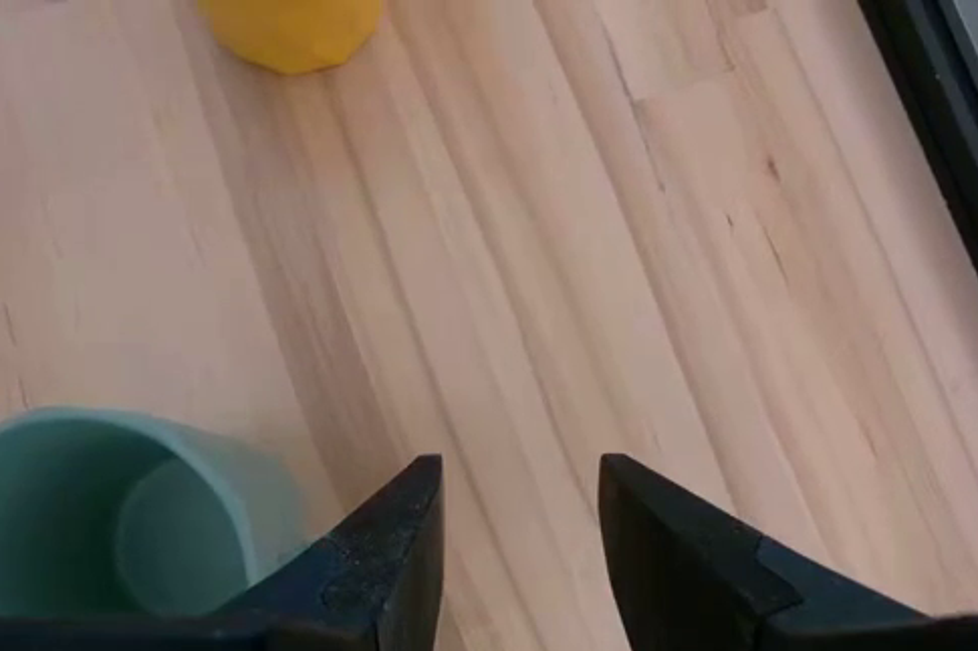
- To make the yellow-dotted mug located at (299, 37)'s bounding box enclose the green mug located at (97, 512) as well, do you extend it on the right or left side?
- Left
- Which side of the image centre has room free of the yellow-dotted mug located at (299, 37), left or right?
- Right
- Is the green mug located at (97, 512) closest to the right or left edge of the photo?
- Left
